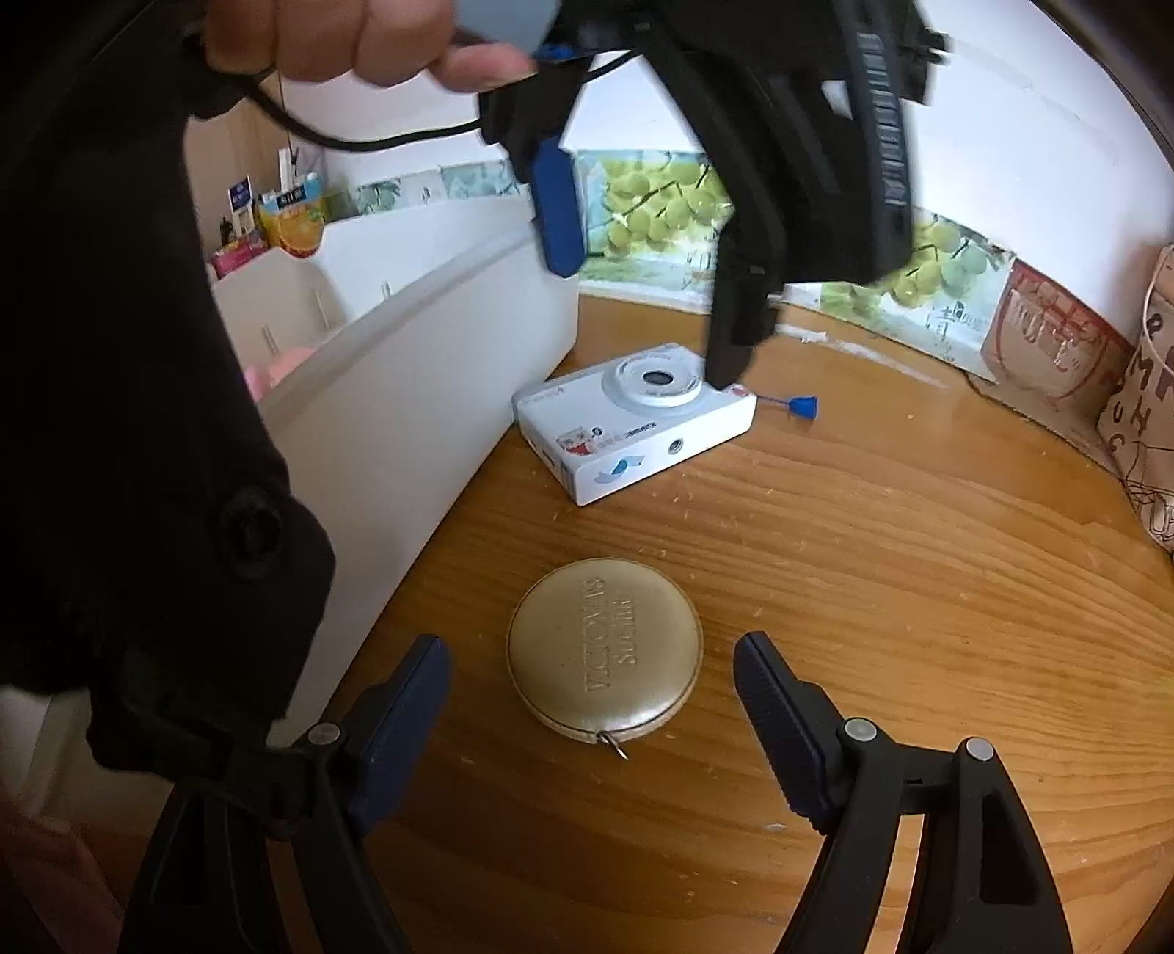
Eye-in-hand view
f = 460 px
Is the gold round tape measure more than 2.3 centimeters in width? Answer yes or no.
=> Yes
What is the depth value of the gold round tape measure?
=> ~11.4 centimeters
